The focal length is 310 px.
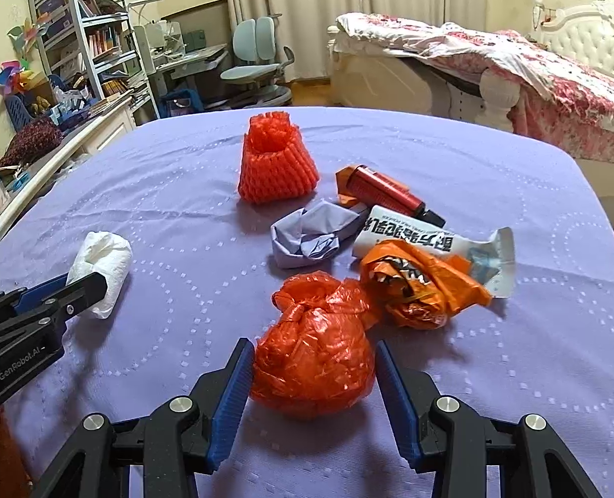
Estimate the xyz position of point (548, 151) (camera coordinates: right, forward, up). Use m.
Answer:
(0.297, 0.280, 0.130)

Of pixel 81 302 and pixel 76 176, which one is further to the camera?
pixel 76 176

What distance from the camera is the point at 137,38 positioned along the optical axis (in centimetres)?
136.1

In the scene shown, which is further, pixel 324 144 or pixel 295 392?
pixel 324 144

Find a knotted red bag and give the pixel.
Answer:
(315, 347)

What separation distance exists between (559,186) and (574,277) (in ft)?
0.432

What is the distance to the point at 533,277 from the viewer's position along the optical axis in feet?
0.523

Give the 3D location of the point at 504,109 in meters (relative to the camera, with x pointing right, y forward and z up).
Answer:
(0.416, 0.507, 0.308)

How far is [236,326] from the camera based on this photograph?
16.7cm

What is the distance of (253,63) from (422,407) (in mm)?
2661

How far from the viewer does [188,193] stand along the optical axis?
283 mm

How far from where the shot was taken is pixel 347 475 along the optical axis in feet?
0.334

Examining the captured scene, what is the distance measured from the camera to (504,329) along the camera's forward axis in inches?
5.47

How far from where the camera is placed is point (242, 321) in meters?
0.169

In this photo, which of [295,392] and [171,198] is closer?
[295,392]

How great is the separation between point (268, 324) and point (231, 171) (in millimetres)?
191

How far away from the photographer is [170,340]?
164 millimetres

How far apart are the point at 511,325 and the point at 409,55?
3.000 ft
